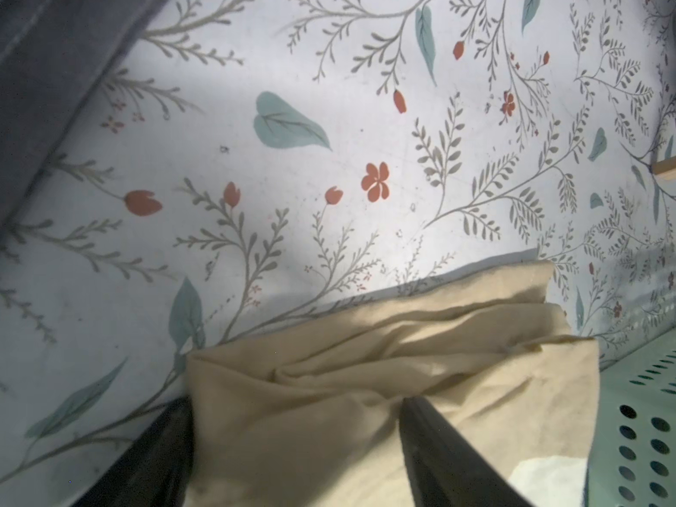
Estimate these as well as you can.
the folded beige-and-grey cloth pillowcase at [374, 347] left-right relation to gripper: right
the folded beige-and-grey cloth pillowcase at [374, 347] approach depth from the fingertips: 0.031 meters
